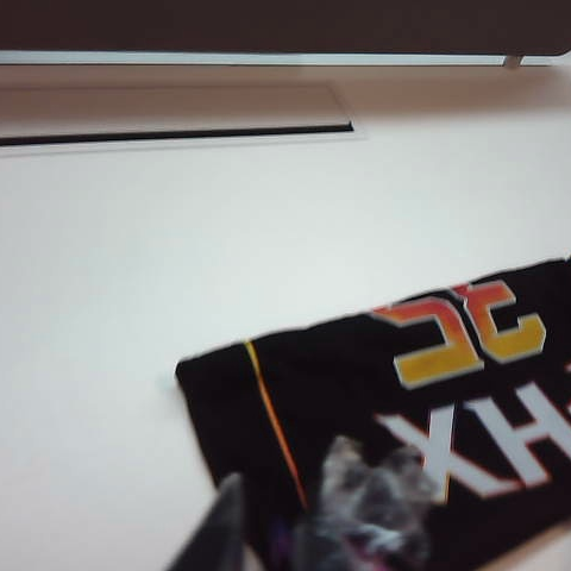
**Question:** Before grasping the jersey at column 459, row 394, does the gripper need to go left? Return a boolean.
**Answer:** false

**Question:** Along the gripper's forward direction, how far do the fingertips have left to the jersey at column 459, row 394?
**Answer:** 25.5 cm

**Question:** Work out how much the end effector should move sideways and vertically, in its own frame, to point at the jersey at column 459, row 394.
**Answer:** right 10.8 cm; down 19.0 cm

